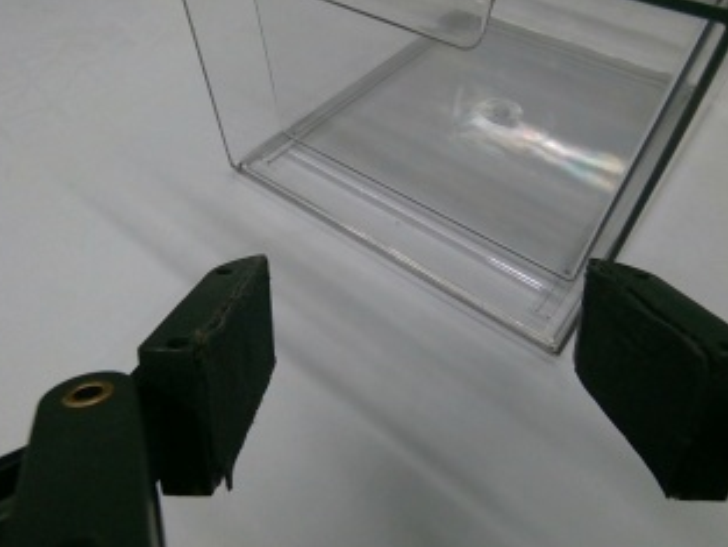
A string stretched from the point at column 631, row 347 to the point at column 54, row 317 would measure 18.6 centimetres.
The point at column 491, row 215 is at a depth of 21.0 centimetres.
Along the optical axis, the point at column 452, row 361 is offset behind the point at column 631, row 347 by 8.8 centimetres.
The front-to-back separation from the point at column 575, row 417 back to the point at column 54, row 317 is 2.8 centimetres.
The point at column 182, row 429 has a depth from the camera of 7.1 centimetres.
From where the picture was taken, the point at column 301, row 529 is about 13.9 centimetres away.
